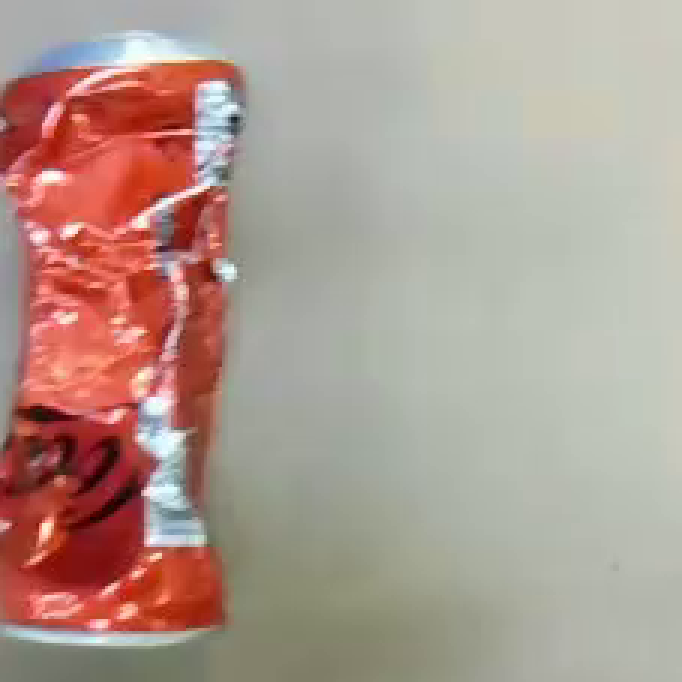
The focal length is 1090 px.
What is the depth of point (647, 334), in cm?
25.6
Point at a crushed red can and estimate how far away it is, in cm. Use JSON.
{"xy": [118, 130], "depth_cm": 20.9}
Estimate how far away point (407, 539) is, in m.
0.26
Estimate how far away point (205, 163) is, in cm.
21.4
